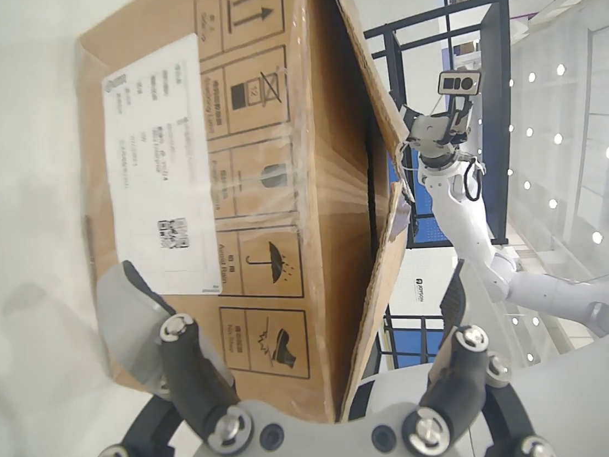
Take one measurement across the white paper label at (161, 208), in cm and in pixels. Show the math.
Actual span ≈ 13.6 cm
Edges: (147, 55), (170, 293)
Span in pixels = √((170 − 147)² + (293 − 55)²) = 239 px
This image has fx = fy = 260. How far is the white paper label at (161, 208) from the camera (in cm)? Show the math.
Depth = focal length × actual span ÷ span in pixels = 260 × 13.6 ÷ 239 = 14.8 cm
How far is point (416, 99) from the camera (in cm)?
267.0
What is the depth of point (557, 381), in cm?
40.0
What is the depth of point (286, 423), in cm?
6.0
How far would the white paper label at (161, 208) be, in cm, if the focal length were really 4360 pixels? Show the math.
Depth = focal length × actual span ÷ span in pixels = 4360 × 13.6 ÷ 239 = 248.1 cm
